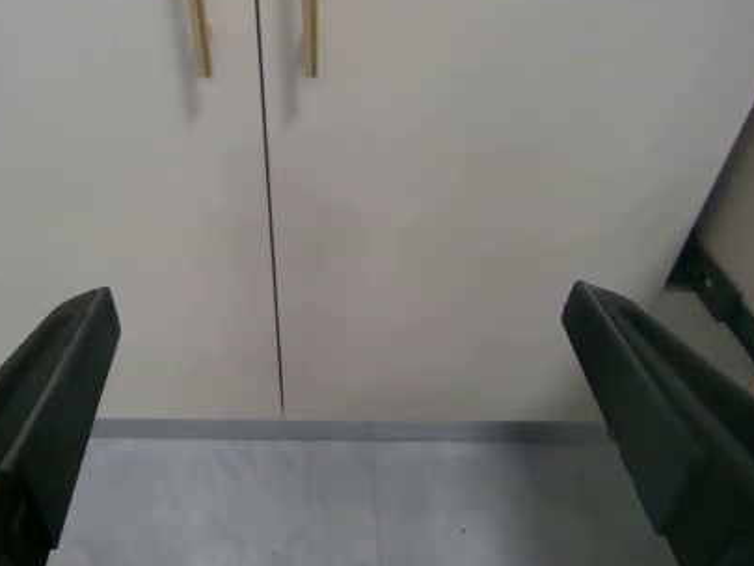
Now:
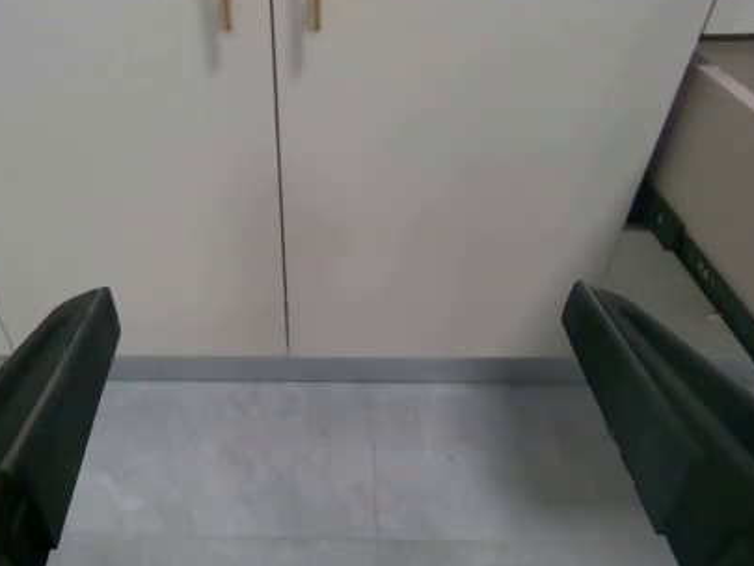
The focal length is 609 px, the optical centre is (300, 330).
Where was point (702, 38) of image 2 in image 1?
out of view
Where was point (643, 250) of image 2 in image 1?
[689, 313]
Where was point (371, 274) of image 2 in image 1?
[376, 337]
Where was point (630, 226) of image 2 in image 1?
[674, 283]
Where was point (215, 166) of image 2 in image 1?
[197, 224]
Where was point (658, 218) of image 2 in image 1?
[706, 282]
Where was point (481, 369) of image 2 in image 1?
[498, 427]
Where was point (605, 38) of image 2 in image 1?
[654, 83]
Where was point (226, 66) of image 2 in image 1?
[207, 114]
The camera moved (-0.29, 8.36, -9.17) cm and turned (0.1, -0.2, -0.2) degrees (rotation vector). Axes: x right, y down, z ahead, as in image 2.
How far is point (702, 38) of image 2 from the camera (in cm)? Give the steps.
In image 1: out of view, so can't triangulate
Depth by eye ≈ 61.3 cm
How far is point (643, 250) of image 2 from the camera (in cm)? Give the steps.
In image 1: (689, 313)
Lens distortion: small
Without the rotation = (689, 313) rotated by (-0.1, 0.2, 0.2) degrees = (692, 315)
Disparity in y = 315 - 250 = 65 px
Pixels from centre = 315 - 330 = -15 px
Depth = (focal length · move down - pixels from centre · move ahead) / disparity = (609 · 8.36 - (-15) · (-9.17)) / 65 = (5091.24 - 137.55) / 65 = 4953.69 / 65 = 76.2 cm
